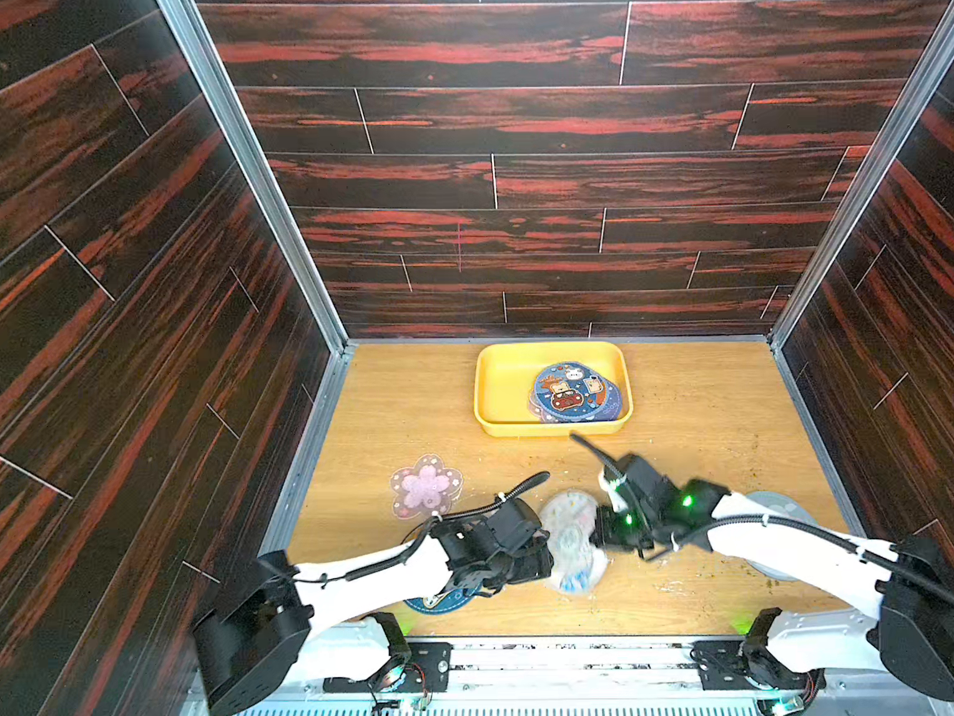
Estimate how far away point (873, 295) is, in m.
0.896
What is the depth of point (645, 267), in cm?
107.1
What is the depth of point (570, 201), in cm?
93.7
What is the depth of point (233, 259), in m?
0.839
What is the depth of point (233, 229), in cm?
84.0
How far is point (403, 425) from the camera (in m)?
1.056
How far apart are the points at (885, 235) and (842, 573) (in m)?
0.733
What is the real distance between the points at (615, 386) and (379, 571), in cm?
73.2
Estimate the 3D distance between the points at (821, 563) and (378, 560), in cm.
46.8
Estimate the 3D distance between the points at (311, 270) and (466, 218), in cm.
40.3
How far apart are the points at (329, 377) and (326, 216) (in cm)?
42.0
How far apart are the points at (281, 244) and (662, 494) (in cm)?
93.1
